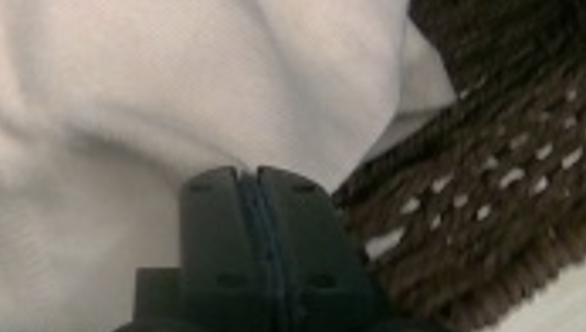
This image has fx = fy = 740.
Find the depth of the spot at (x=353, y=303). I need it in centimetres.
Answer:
Somewhere near 8.2 centimetres.
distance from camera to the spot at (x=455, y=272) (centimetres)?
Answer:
Somewhere near 20.1 centimetres.
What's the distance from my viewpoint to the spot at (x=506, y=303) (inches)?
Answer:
Around 7.3 inches.
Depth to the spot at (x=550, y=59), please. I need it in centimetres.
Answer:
About 29.7 centimetres.
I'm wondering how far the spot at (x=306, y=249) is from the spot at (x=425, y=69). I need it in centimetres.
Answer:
It's about 18.4 centimetres.
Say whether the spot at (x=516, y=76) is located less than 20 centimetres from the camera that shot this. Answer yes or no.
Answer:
No.
